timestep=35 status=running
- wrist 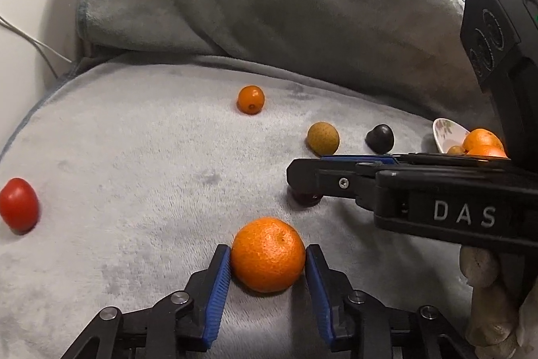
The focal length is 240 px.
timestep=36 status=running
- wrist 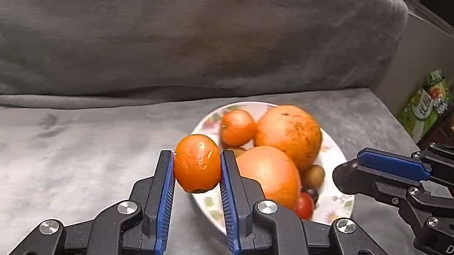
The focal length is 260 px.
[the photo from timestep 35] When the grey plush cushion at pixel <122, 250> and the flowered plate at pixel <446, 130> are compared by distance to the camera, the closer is the grey plush cushion.
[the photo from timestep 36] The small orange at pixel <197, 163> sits 11 cm from the camera.
